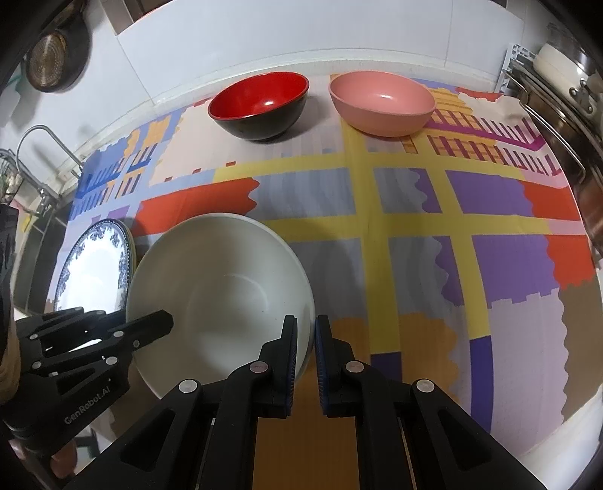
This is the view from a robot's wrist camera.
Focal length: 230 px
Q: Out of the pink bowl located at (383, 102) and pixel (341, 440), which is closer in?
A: pixel (341, 440)
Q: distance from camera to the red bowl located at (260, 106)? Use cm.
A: 26 cm
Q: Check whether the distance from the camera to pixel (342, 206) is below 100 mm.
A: no
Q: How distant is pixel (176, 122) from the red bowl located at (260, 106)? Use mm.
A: 199 mm
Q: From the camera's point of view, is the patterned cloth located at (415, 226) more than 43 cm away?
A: no
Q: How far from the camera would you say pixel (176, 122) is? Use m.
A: 0.33 m
